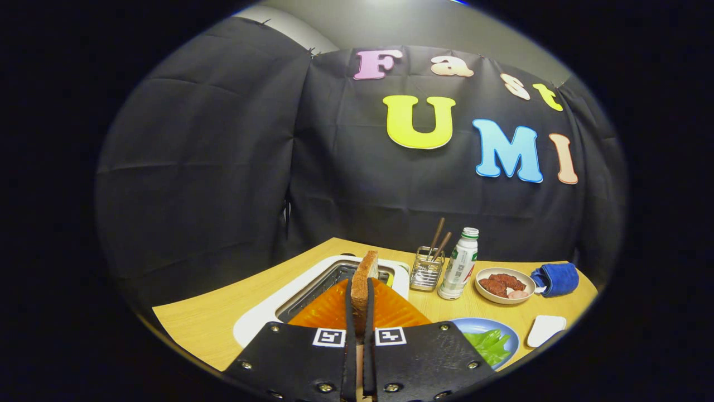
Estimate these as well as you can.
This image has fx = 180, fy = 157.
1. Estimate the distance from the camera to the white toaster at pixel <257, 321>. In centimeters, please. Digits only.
9.6
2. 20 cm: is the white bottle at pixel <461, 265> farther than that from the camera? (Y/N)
Y
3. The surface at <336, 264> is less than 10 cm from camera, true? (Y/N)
N
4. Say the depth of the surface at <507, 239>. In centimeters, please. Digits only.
55.1
